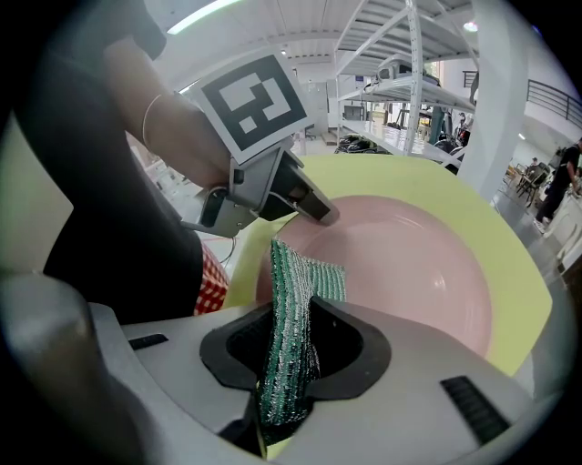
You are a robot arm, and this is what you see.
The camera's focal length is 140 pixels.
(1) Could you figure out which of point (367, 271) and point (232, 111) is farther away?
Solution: Point (367, 271)
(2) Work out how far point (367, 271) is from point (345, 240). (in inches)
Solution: 2.0 in
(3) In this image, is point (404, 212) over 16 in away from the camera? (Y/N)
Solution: N
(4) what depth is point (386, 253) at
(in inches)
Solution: 6.1 in
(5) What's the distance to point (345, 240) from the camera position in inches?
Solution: 7.0 in
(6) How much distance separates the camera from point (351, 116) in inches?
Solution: 132.6 in
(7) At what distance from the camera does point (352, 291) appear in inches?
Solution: 5.3 in
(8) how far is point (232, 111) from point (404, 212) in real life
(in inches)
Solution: 9.4 in
